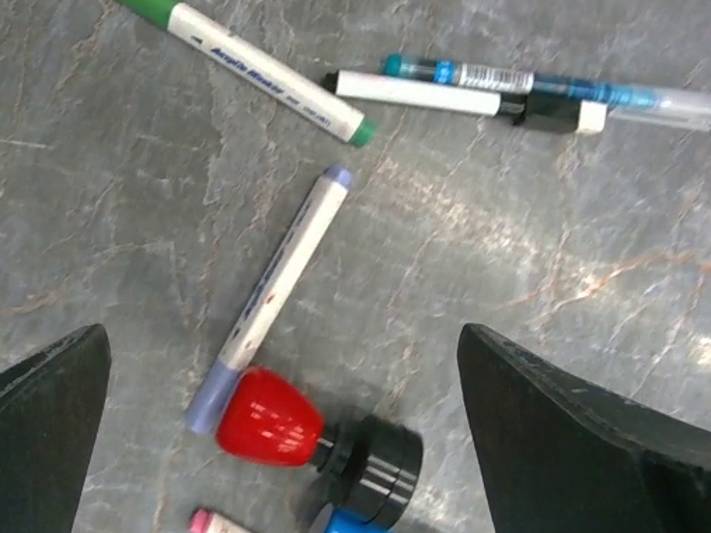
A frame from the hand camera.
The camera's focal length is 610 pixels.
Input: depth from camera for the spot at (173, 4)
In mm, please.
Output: Around 229 mm.
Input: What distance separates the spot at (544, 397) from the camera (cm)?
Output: 10.3 cm, roughly.
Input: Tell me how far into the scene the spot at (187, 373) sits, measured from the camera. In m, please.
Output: Looks like 0.249 m.
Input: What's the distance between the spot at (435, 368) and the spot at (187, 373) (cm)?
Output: Roughly 10.6 cm.
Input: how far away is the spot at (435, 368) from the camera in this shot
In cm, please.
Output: About 26.5 cm.
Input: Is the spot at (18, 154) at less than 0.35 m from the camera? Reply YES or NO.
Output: YES.
